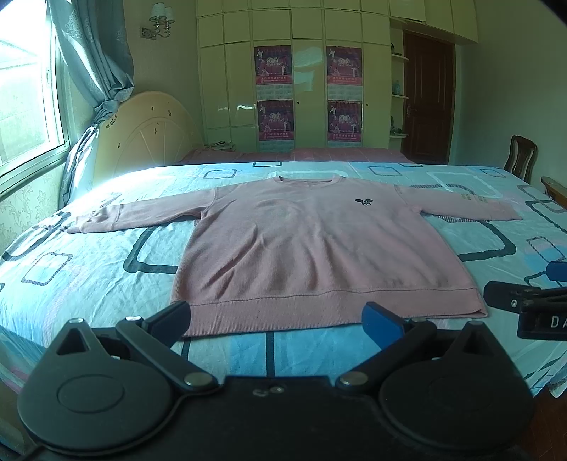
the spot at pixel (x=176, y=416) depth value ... 4.6 cm
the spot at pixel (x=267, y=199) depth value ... 65.0 cm
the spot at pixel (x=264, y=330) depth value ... 30.5 cm
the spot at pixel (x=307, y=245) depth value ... 46.7 cm
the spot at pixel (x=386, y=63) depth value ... 228.1 cm
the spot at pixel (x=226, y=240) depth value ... 49.0 cm
